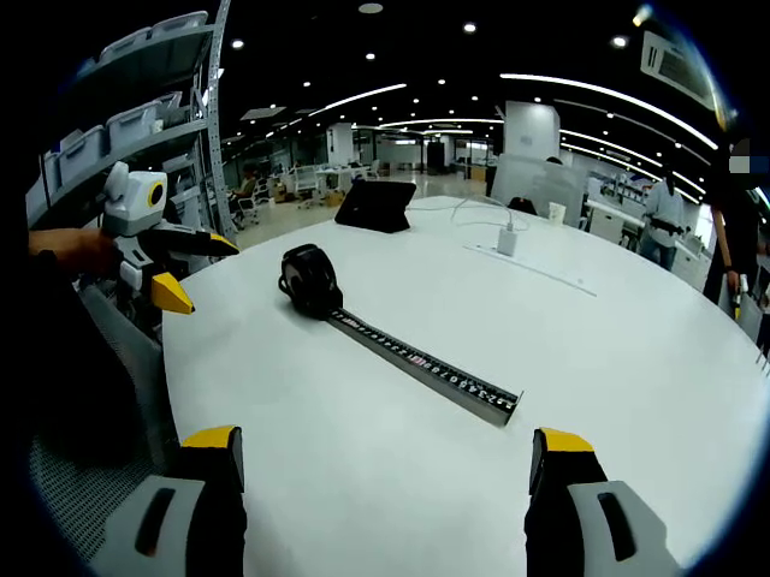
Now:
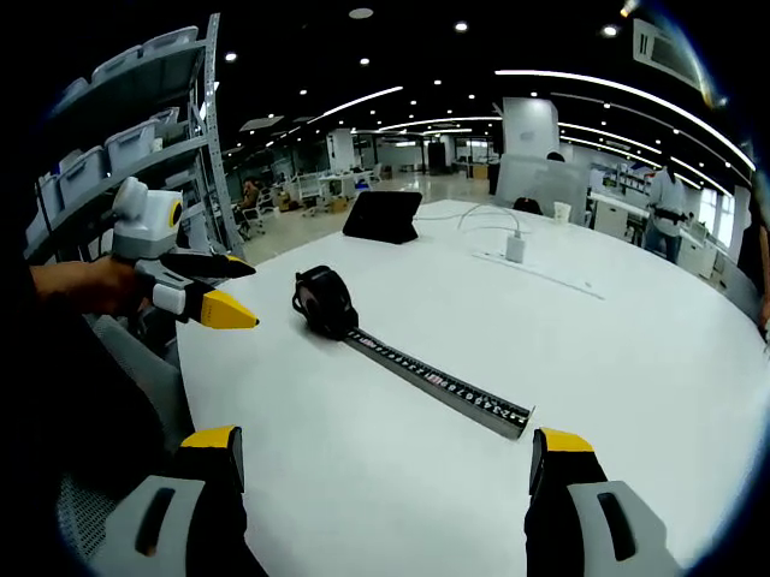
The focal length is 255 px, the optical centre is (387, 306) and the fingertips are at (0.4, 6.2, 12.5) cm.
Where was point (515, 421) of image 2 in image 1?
[502, 407]
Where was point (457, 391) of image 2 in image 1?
[441, 373]
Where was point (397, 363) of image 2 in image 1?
[380, 344]
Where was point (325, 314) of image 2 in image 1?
[308, 291]
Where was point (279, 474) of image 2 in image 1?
[261, 458]
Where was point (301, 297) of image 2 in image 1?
[286, 276]
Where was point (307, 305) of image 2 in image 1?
[292, 284]
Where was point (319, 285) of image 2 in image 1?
[304, 261]
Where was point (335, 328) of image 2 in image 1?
[316, 305]
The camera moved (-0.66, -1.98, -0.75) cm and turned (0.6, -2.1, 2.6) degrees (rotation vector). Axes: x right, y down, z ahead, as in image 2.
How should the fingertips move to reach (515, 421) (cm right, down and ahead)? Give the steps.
In image 1: (502, 407)
Lens distortion: too large to triangulate
Depth by eye ≈ 18.5 cm
Right of the camera ≈ 11.0 cm
Down from the camera ≈ 10.0 cm
From the fingertips = (right, down, depth) - fingertips = (11.0, 10.0, 18.5) - (0.4, 6.2, 12.5) = (10.6, 3.8, 6.0) cm
Between the fingers? no
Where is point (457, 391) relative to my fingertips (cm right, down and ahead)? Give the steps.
In image 1: (441, 373)
Lens distortion: too large to triangulate
Depth by eye ≈ 22.7 cm
Right of the camera ≈ 6.6 cm
Down from the camera ≈ 8.1 cm
From the fingertips = (right, down, depth) - fingertips = (6.6, 8.1, 22.7) - (0.4, 6.2, 12.5) = (6.2, 1.9, 10.2) cm
Between the fingers? no
